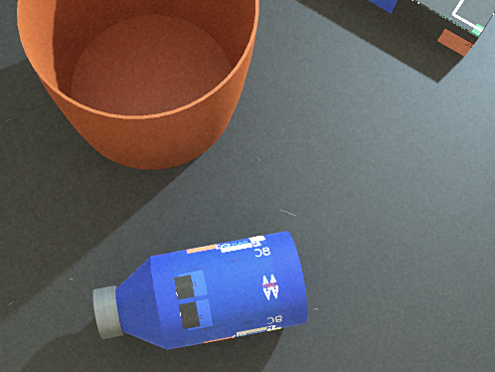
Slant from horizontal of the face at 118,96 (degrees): 0 degrees
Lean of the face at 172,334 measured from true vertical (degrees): 39 degrees
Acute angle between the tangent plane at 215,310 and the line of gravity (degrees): 61 degrees
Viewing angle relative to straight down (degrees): 18 degrees
